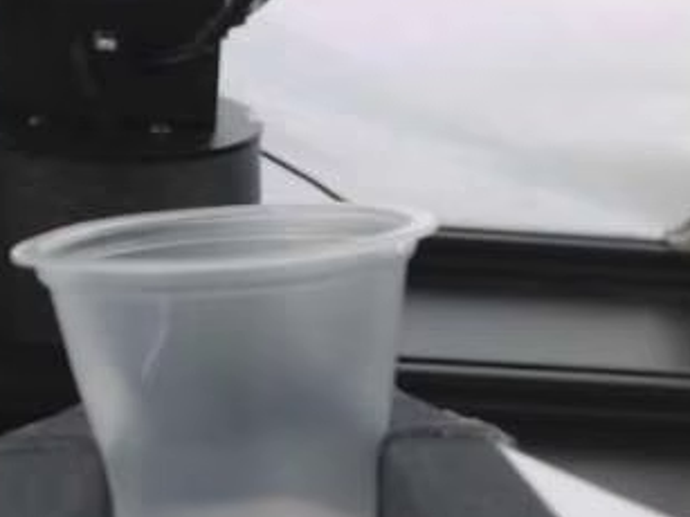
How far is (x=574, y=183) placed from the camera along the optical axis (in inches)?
32.37

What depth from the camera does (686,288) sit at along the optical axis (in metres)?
0.718

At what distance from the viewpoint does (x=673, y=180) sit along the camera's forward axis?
2.644 feet

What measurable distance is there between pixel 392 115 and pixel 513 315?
0.714ft

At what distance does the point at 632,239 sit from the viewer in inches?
29.06

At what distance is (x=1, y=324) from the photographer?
50.9cm

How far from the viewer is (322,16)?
827mm

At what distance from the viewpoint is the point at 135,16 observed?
51.1 centimetres

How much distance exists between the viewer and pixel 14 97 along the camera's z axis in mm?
517

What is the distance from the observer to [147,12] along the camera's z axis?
0.511 metres

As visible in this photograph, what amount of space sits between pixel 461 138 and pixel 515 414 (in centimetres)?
30.9

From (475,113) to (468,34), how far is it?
4.4 centimetres

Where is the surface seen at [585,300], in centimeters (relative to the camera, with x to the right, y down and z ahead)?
(11.3, 2.0, 68.6)

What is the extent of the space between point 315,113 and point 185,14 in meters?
0.337

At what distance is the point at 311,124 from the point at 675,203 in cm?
21.2

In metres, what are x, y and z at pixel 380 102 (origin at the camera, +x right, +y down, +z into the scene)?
(0.020, -0.090, 0.837)

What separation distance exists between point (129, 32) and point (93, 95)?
26 millimetres

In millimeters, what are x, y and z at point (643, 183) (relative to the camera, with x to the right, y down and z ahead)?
(165, -41, 811)
